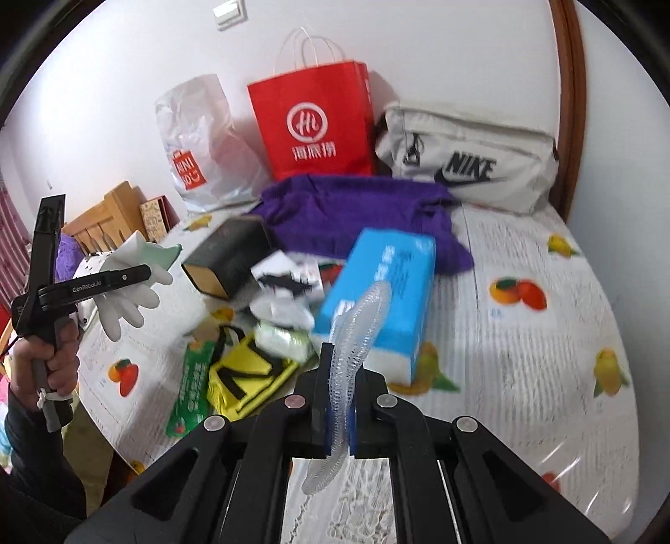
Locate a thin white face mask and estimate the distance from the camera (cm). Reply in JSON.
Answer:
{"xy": [356, 331], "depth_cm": 9.6}

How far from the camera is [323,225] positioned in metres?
0.417

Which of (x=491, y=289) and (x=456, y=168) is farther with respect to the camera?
(x=456, y=168)

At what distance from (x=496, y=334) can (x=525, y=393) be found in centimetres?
7.3

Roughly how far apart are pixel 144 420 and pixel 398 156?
1.914 feet

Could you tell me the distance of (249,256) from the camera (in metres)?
0.350

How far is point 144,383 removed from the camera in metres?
0.245

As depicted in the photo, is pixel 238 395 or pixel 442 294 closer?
pixel 238 395

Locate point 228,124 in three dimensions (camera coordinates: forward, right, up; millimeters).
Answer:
(457, -252, 361)

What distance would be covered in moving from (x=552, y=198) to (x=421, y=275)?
586 millimetres

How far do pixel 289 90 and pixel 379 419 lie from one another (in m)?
0.544

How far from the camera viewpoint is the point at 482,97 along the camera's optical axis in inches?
15.85

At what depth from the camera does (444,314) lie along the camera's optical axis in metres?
0.265

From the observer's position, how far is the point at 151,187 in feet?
2.481

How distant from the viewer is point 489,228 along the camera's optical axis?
36.7 centimetres

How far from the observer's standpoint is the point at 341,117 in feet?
1.383

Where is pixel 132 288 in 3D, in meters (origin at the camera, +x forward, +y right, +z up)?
(0.227, -0.240, -0.005)

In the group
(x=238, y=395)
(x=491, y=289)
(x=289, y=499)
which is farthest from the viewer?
(x=491, y=289)

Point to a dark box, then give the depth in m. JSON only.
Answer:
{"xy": [230, 260], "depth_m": 0.318}
